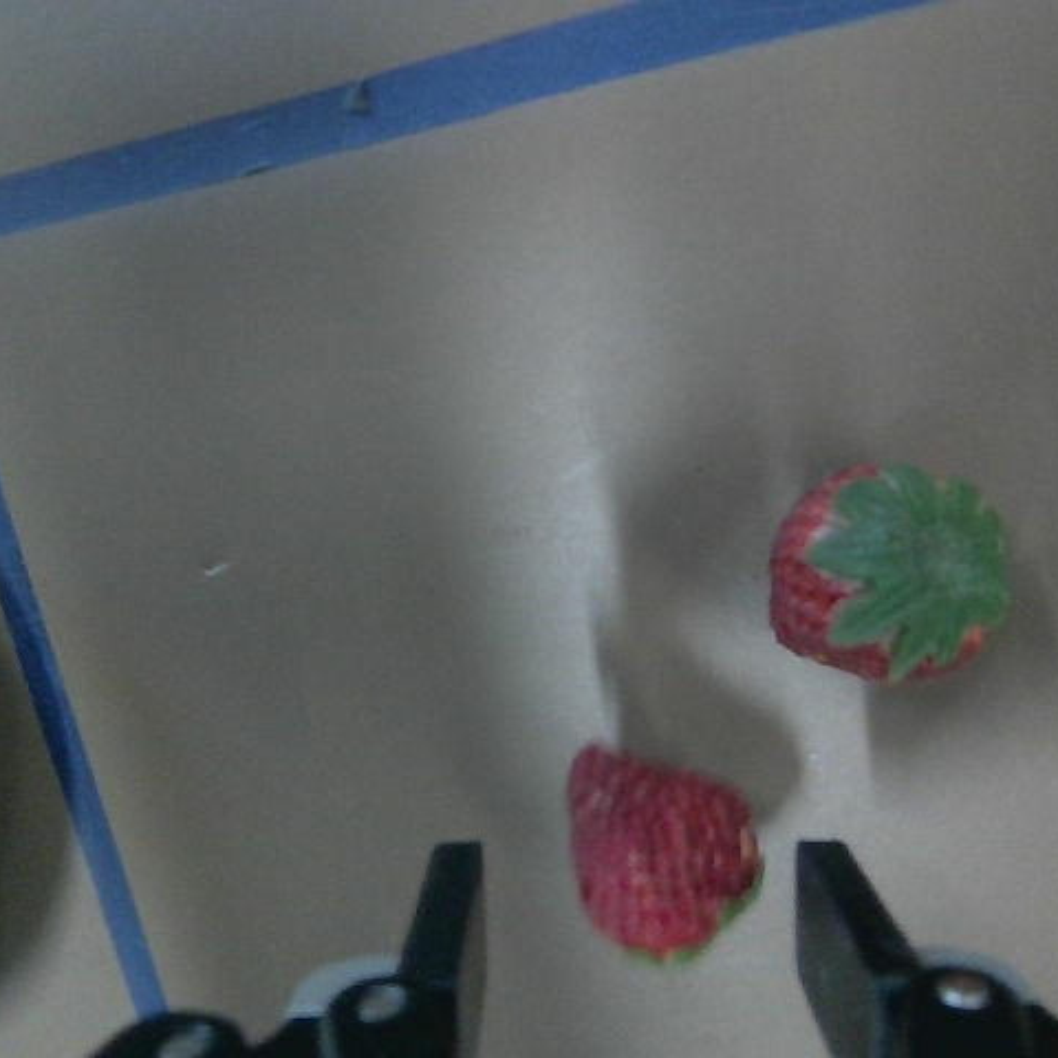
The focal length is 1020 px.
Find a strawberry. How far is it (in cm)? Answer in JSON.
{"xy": [889, 560], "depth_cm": 13.4}
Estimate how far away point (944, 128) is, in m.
0.14
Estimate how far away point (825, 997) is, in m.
0.14
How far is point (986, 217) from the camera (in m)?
0.14
